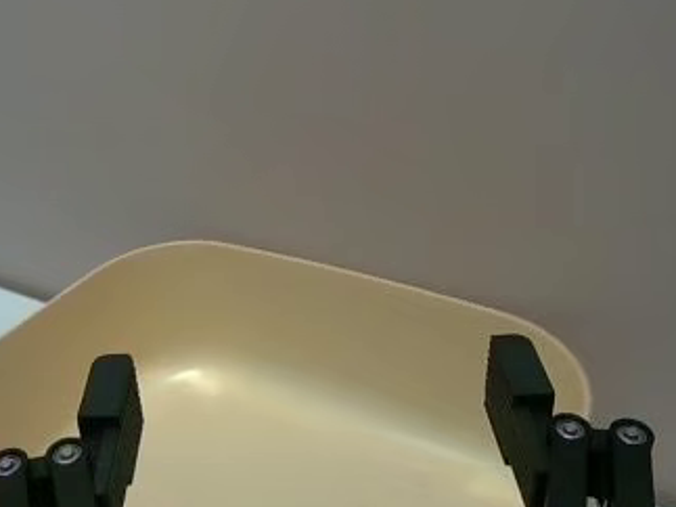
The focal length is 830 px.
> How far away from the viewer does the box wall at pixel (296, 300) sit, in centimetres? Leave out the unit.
41.7
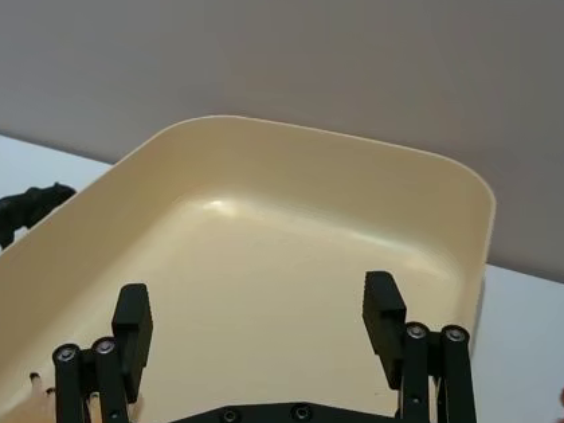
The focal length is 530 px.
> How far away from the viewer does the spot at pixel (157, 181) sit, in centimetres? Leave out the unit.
40.8
